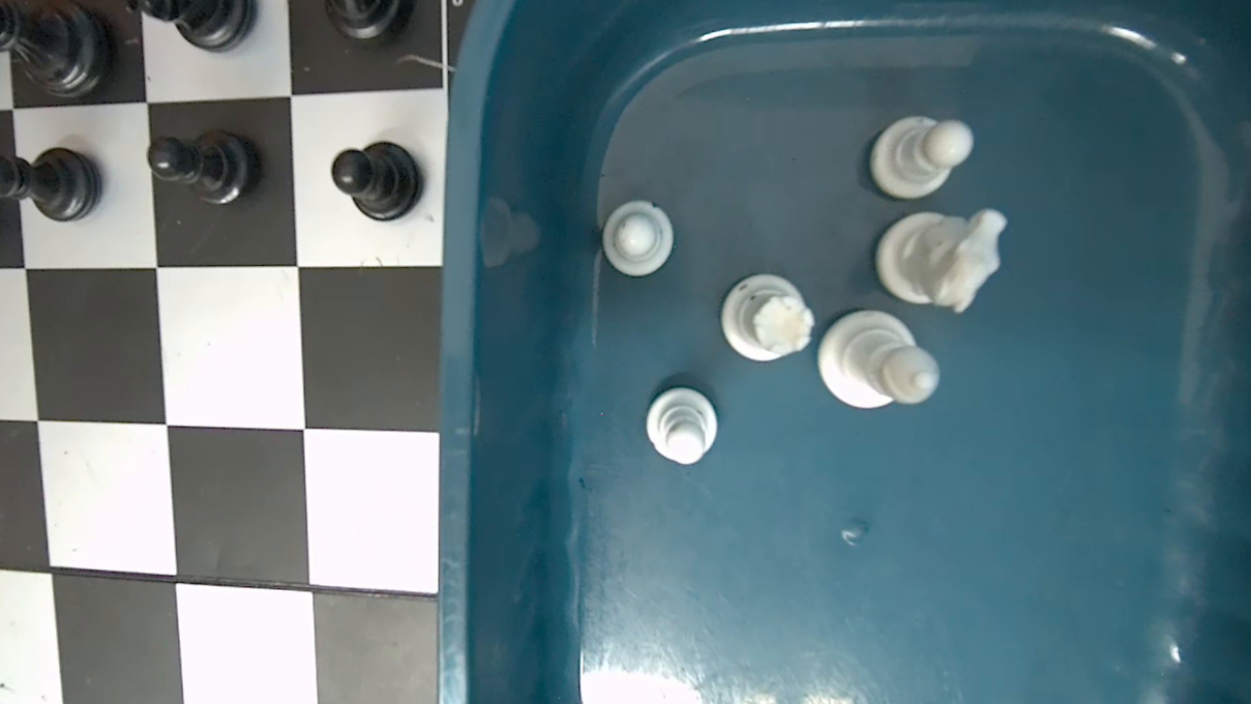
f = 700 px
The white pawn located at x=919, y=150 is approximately 2 centimeters in width.
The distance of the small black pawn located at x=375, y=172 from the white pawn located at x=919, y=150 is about 11 centimeters.
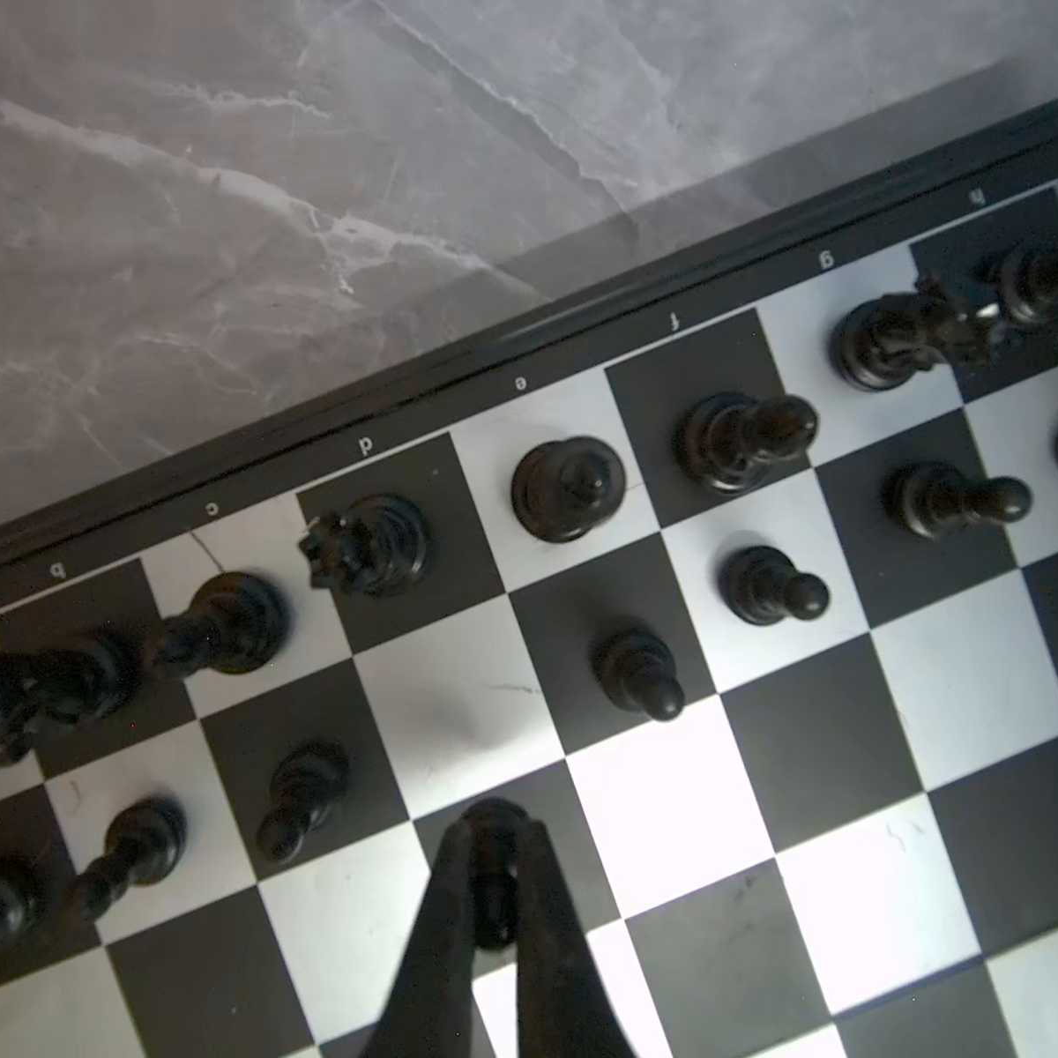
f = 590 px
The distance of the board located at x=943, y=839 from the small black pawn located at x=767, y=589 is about 7 centimeters.
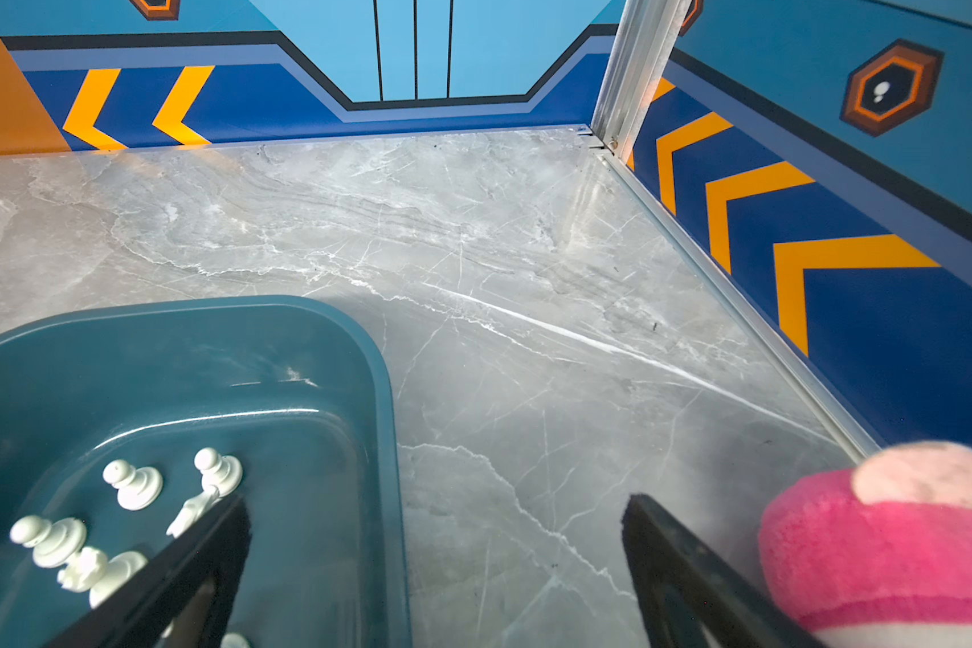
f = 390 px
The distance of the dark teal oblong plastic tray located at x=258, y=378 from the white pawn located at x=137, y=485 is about 6 centimeters.
